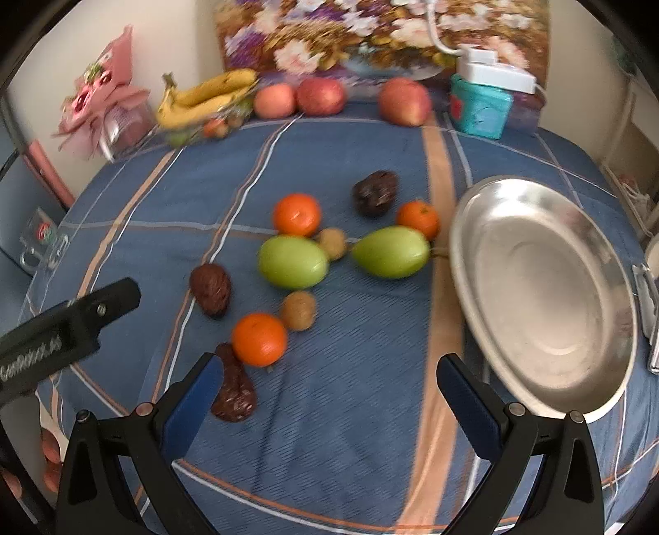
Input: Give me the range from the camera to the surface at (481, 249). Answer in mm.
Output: The surface at (481, 249) sits about 185 millimeters away.
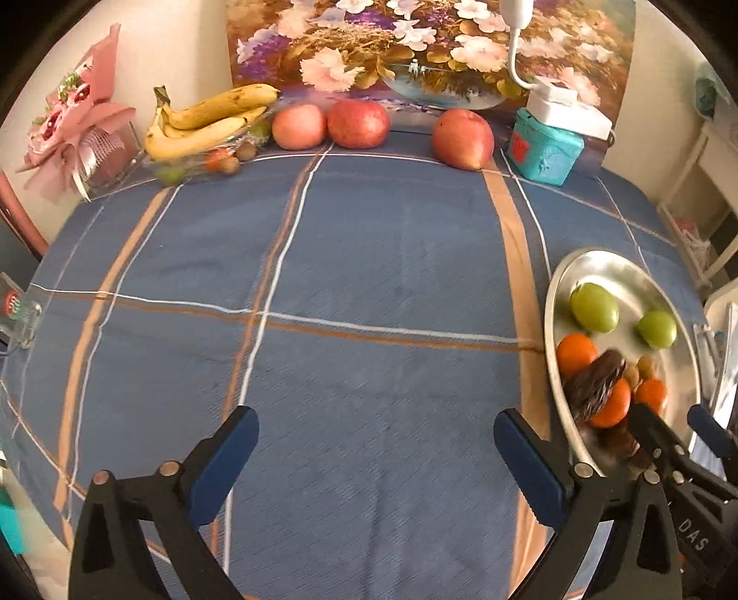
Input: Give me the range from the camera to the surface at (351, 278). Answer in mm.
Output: The surface at (351, 278) sits about 215 millimeters away.
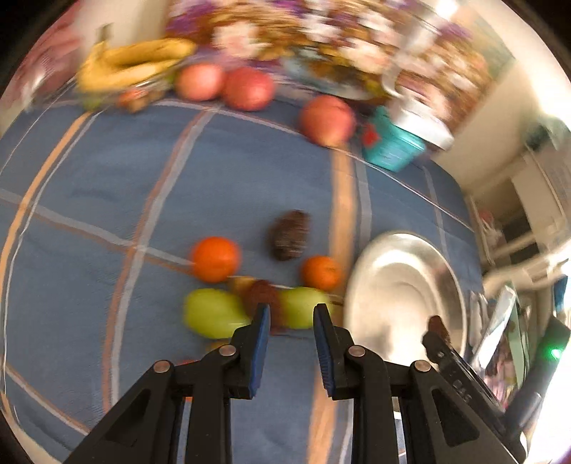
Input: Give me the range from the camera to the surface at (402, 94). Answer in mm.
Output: The surface at (402, 94) sits about 219 millimeters away.
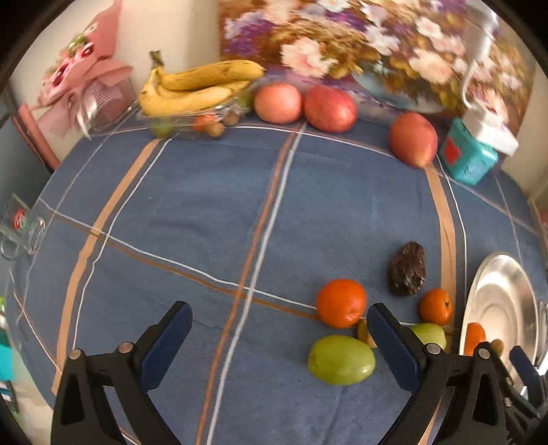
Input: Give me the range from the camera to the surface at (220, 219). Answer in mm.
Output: The surface at (220, 219) sits about 207 millimeters away.
